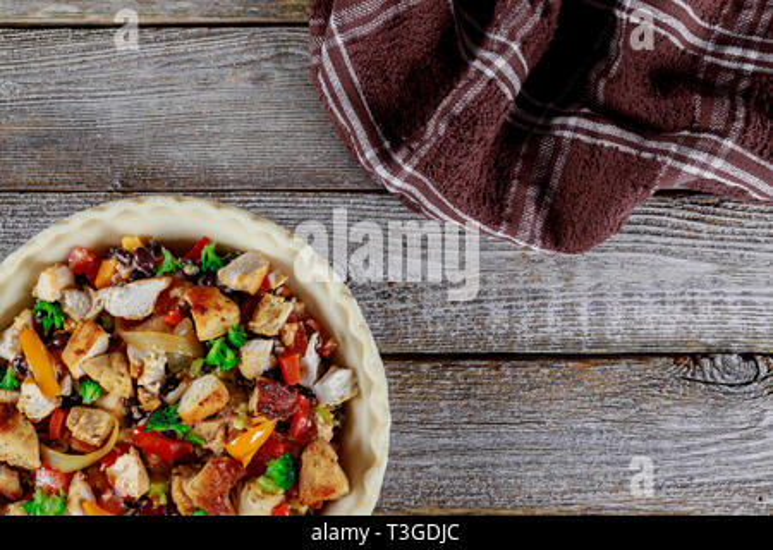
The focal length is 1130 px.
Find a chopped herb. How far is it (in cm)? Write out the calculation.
Pixel: (172, 425)
Edges: (152, 415), (203, 442)
Span in pixels = sqrt((203 - 152)^2 + (442 - 415)^2) = 58 px
Actual span ≈ 3.4 cm
Distance from the camera = focal length * actual span / span in pixels = 1130 * 3.4 / 58 = 66.2 cm
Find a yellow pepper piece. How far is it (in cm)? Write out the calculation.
Pixel: (40, 363)
Edges: (24, 329), (54, 397)
Span in pixels = sqrt((54 - 24)^2 + (397 - 329)^2) = 74 px
Actual span ≈ 4.4 cm
Distance from the camera = focal length * actual span / span in pixels = 1130 * 4.4 / 74 = 67.2 cm
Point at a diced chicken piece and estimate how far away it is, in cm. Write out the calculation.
Pixel: (134, 298)
Edges: (105, 306), (170, 282)
Span in pixels = sqrt((170 - 105)^2 + (306 - 282)^2) = 69 px
Actual span ≈ 4.1 cm
Distance from the camera = focal length * actual span / span in pixels = 1130 * 4.1 / 69 = 67.1 cm
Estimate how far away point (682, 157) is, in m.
0.714
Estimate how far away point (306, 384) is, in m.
0.675
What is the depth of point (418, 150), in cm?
72.2
